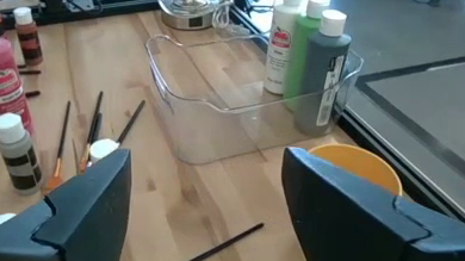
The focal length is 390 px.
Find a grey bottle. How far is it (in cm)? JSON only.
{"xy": [326, 51], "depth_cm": 45.3}
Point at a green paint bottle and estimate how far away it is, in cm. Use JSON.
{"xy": [309, 22], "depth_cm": 48.9}
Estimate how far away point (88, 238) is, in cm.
7.0
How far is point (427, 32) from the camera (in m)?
2.646
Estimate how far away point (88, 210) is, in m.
0.070
